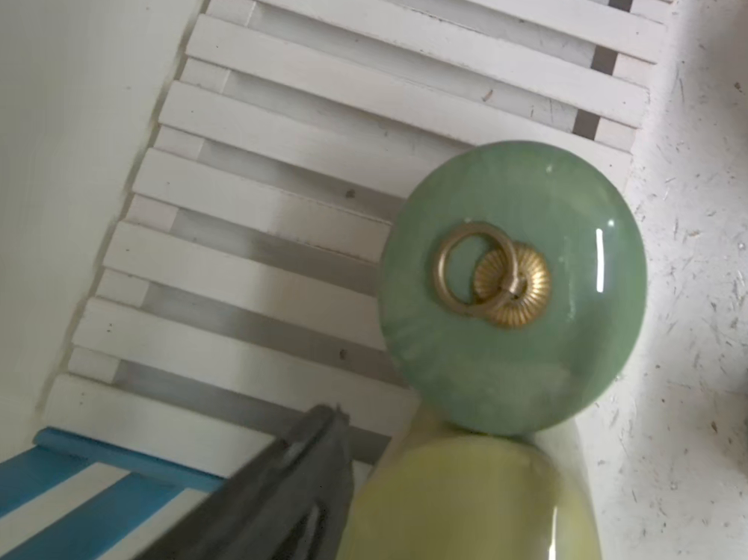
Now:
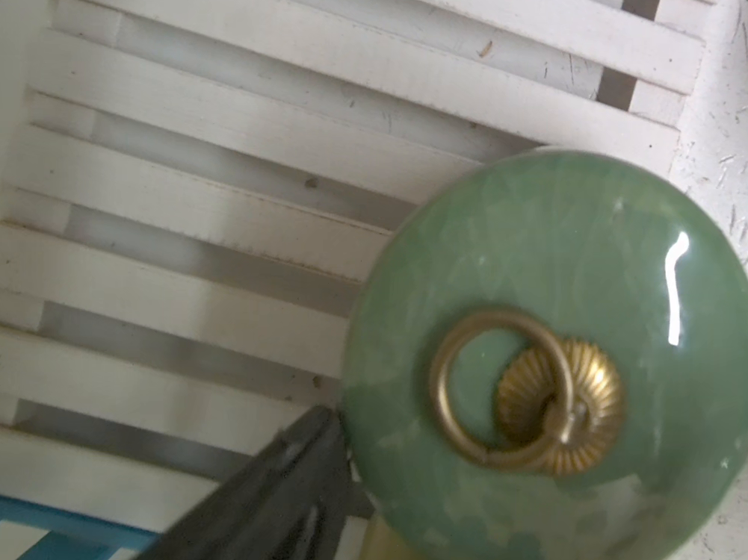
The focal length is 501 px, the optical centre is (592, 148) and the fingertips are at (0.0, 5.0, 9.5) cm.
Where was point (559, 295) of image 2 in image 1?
[512, 217]
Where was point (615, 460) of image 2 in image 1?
[545, 319]
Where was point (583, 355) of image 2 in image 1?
[525, 253]
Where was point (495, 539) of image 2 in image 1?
[467, 373]
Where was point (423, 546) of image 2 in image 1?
[426, 385]
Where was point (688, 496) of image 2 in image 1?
[600, 371]
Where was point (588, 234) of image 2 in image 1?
[529, 183]
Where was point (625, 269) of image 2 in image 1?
[552, 204]
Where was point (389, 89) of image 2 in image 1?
[415, 123]
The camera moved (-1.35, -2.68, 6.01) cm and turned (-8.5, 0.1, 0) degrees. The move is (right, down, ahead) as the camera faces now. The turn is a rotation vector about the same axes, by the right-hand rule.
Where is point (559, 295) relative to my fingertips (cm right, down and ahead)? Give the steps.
In image 1: (512, 217)
Lens distortion: small
Without the rotation = (512, 217) rotated by (8.5, -0.1, 0) degrees = (512, 142)
Parallax in y = 142 - 295 = -153 px
Pixels from centre = 142 - 148 = -6 px
Depth = (focal length * move down - pixels from centre * move ahead) / parallax = (501 * (-2.68) - (-6) * 6.01) / (-153) = (-1342.68 - (-36.06)) / (-153) = -1306.62 / (-153) = 8.5 cm
Right of the camera: about -0.6 cm
Down from the camera: about 2.3 cm
Offset = (right, down, depth) - fingertips = (-0.6, 2.3, 8.5) - (0.0, 5.0, 9.5) = (-0.6, -2.7, -1.0) cm
If I closed now, would that point be between the fingertips? no
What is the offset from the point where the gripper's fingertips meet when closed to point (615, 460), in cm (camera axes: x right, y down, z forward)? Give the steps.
In image 1: (545, 319)
Lens distortion: small
Without the rotation = (545, 319) rotated by (8.5, -0.1, 0) degrees = (546, 239)
Parallax in y = 239 - 460 = -221 px
Pixels from centre = 239 - 148 = 91 px
Depth = (focal length * move down - pixels from centre * move ahead) / parallax = (501 * (-2.68) - 91 * 6.01) / (-221) = (-1342.68 - 546.91) / (-221) = -1889.59 / (-221) = 8.6 cm
Right of the camera: about 0.4 cm
Down from the camera: about 5.0 cm
Offset = (right, down, depth) - fingertips = (0.4, 5.0, 8.6) - (0.0, 5.0, 9.5) = (0.4, 0.0, -0.9) cm
If I closed now, would that point be between the fingertips? yes
